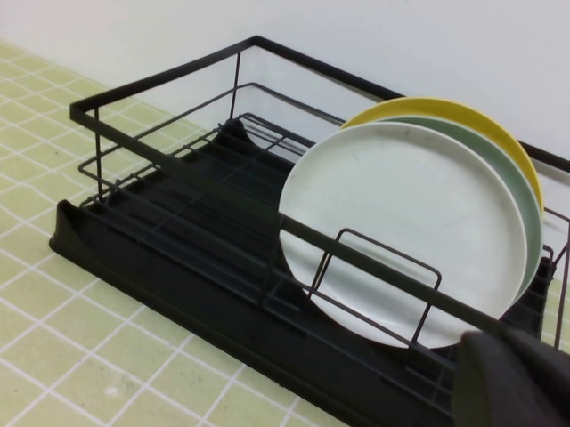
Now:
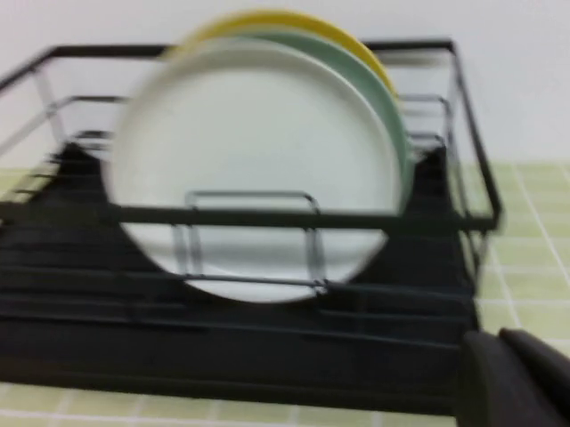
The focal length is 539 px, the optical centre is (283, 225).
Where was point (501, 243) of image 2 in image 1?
out of view
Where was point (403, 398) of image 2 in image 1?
out of view
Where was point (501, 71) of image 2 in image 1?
out of view
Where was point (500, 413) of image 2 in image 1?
on the gripper
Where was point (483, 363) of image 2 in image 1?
on the gripper
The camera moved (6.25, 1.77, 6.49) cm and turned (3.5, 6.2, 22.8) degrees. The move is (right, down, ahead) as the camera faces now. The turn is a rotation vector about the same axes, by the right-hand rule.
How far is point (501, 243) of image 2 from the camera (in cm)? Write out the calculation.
Same point in image 1: out of view, so can't triangulate
Depth by eye ≈ 49.7 cm
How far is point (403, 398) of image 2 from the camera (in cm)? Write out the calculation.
Same point in image 1: out of view, so can't triangulate
Depth by eye ≈ 32.7 cm
